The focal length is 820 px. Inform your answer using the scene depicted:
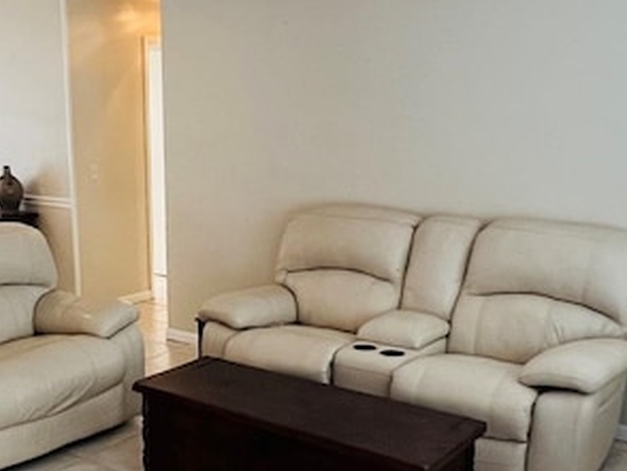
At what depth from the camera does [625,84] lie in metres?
3.91

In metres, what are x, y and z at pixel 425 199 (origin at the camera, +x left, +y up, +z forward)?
(-0.57, 0.18, 4.47)

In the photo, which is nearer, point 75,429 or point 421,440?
point 421,440

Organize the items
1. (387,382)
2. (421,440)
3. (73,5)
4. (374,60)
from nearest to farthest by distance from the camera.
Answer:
(421,440) → (387,382) → (374,60) → (73,5)

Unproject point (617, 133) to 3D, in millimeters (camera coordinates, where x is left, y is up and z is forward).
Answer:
(-1333, 439, 3945)

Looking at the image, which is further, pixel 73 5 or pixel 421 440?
pixel 73 5

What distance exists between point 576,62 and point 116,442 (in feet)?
9.13

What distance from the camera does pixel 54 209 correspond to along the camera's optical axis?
19.9 feet

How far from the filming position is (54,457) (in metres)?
3.66

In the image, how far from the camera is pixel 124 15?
6.19 meters

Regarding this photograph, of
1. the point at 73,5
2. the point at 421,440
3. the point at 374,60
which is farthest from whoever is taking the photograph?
the point at 73,5

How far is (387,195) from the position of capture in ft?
15.0

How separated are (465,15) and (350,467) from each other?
2428mm

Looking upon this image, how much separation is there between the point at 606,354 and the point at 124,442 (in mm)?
2194

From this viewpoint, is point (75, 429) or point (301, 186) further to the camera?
point (301, 186)

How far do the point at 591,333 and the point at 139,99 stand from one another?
399cm

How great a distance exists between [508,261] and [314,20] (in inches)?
68.4

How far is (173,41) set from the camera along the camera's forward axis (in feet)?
17.2

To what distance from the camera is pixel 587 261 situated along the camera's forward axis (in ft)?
12.3

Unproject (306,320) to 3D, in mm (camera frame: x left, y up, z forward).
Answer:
(46, -457, 4366)

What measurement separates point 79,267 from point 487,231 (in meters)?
3.17

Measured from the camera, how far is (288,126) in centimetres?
486

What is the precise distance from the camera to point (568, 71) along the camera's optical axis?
4.03m
